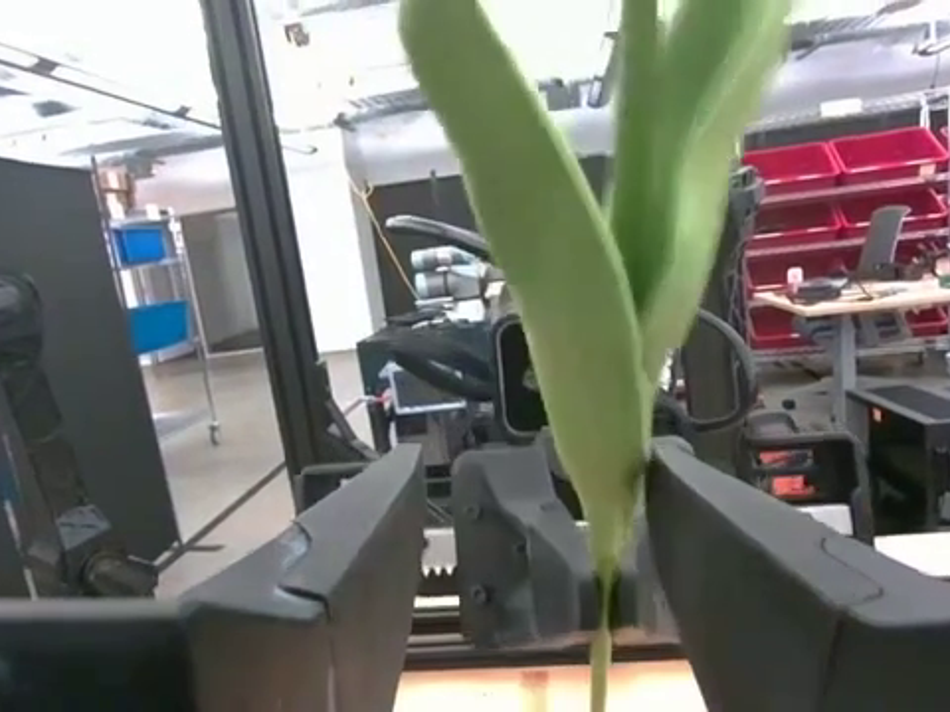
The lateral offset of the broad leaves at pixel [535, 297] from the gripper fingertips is 3mm to the left.
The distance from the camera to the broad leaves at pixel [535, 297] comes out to 83mm.
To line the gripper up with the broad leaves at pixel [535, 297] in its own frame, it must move 34mm up.
